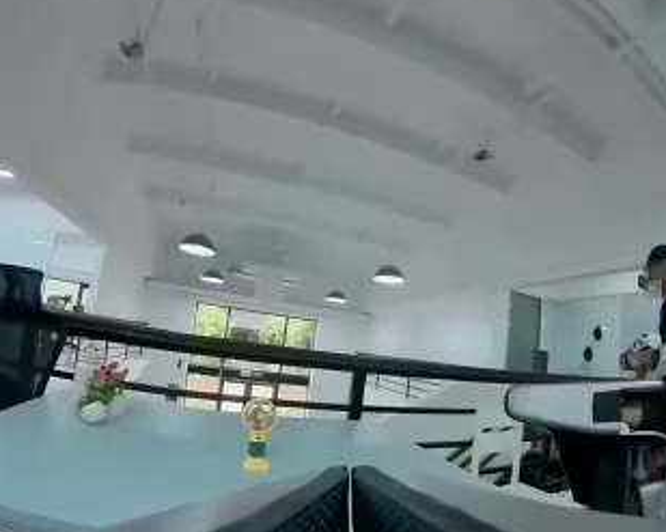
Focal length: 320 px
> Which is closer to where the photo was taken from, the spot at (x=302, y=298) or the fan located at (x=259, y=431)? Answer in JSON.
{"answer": "fan located at (x=259, y=431)"}
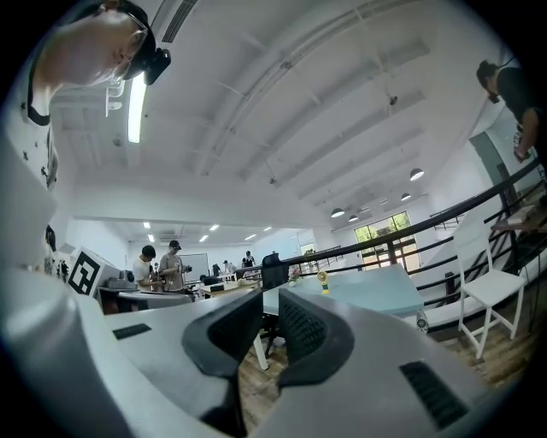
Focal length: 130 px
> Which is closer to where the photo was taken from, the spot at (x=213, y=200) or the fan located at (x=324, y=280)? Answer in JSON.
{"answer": "fan located at (x=324, y=280)"}
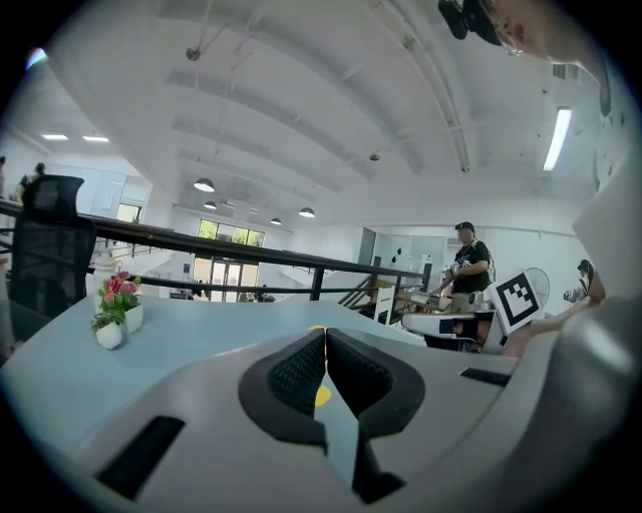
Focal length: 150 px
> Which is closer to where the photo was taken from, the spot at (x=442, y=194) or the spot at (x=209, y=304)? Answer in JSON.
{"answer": "spot at (x=209, y=304)"}
